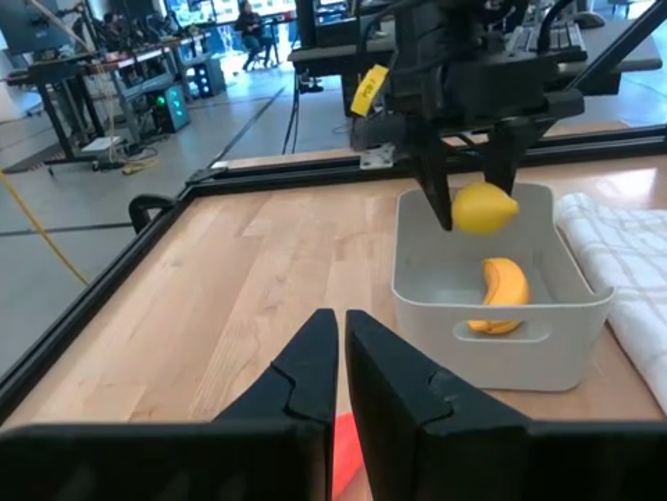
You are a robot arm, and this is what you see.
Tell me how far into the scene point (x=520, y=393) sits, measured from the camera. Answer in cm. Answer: 32.4 centimeters
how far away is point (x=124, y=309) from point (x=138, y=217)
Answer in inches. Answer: 9.5 inches
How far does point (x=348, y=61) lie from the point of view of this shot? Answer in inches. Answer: 42.3 inches
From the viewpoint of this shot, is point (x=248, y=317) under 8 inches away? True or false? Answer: false
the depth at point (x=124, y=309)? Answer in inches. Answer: 18.7 inches
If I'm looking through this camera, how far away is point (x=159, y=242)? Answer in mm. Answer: 607 millimeters
